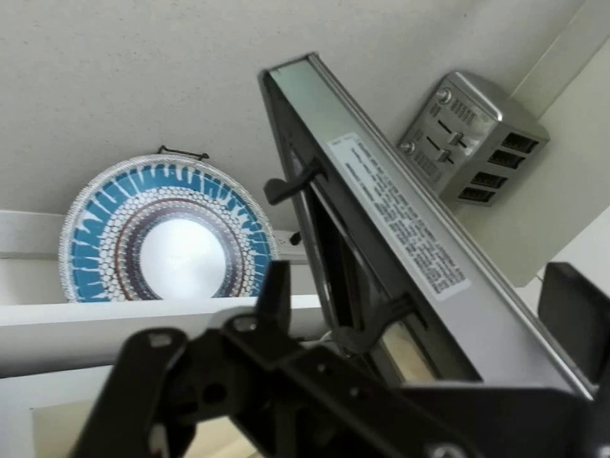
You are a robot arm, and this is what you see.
What's the distance between the steel four-slot toaster at (472, 140) and the spot at pixel (458, 214)? Report lengths in cm. -> They're about 36.0 cm apart.
Now find how far the spot at pixel (275, 39) is from the spot at pixel (103, 299). Report lengths in cm. -> Straight line: 54.2 cm.
Quick check: how far is the spot at pixel (50, 128) from the spot at pixel (81, 246)? Report lengths in cm. -> ~20.5 cm
